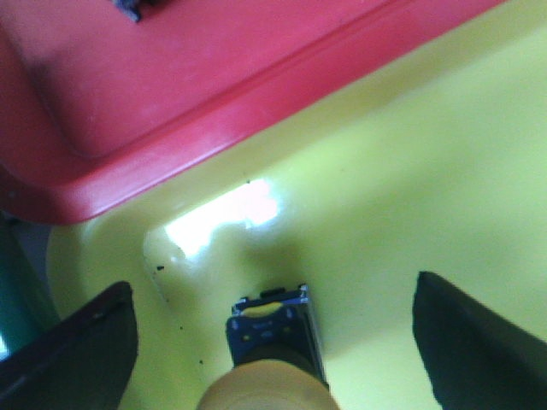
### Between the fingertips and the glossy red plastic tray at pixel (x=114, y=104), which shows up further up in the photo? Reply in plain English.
In the photo, the glossy red plastic tray at pixel (x=114, y=104) appears further up.

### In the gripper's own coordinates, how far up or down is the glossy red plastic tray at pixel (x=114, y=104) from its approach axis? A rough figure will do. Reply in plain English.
In the tool frame, the up-or-down offset from the tool line to the glossy red plastic tray is 46mm up.

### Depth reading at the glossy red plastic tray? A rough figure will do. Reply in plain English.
The estimated depth of the glossy red plastic tray from the camera is 171mm.

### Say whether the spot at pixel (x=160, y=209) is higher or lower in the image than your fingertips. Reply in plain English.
The spot at pixel (x=160, y=209) is higher in the image.

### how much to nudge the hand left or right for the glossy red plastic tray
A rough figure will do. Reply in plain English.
Measured left/right from the fingertips, the glossy red plastic tray sits 65mm left.

